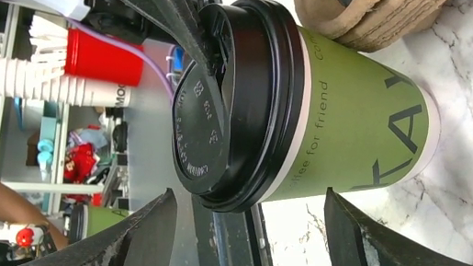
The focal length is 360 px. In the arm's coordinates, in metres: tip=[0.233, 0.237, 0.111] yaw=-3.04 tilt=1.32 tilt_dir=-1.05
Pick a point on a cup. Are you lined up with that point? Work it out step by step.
Cup: pixel (354, 131)
Spot straight below the gripper: (249, 203)
Error right in the picture ≈ 0.031 m
Error up in the picture ≈ 0.027 m
Picture right, in the arm's axes = (cos(yaw), sin(yaw)) = (cos(-3.04), sin(-3.04)) = (-0.995, -0.101)
Picture up, in the arm's axes = (-sin(yaw), cos(yaw)) = (0.101, -0.995)
Move = error right × picture right + error up × picture up = 0.031 × (-0.995, -0.101) + 0.027 × (0.101, -0.995) = (-0.028, -0.030) m
New position = tip + move = (0.233, 0.237) + (-0.028, -0.030) = (0.205, 0.207) m
Length of the move = √((-0.028)² + (-0.030)²) = 0.041 m
Lined up (within 0.02 m)? 0.041 ≥ 0.02, so no
